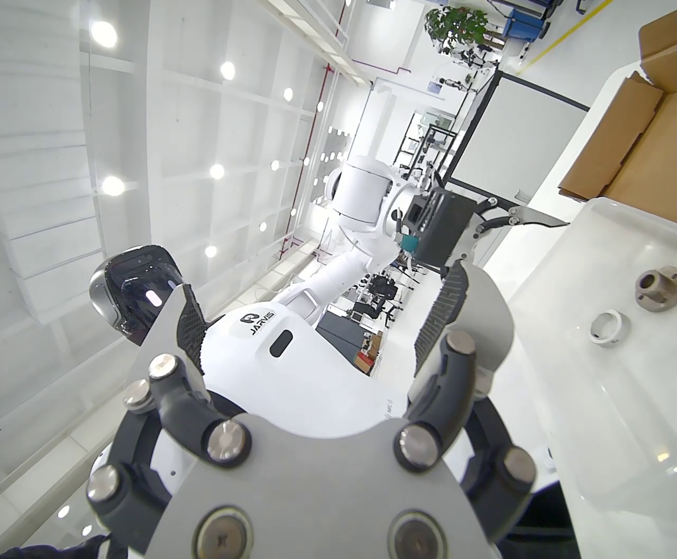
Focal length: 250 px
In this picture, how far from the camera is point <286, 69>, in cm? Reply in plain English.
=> Point <286, 69> has a depth from the camera of 514.8 centimetres.
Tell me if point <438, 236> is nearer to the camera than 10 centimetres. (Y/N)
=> N.
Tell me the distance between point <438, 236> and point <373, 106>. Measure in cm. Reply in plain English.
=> The actual distance between point <438, 236> and point <373, 106> is close to 720.3 centimetres.
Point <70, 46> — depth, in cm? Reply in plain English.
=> Point <70, 46> appears at a camera distance of 244.7 centimetres.
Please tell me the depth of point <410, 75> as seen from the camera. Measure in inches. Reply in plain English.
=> Looking through the camera, point <410, 75> is about 218.0 inches away.
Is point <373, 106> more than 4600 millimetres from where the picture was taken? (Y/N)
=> Y.
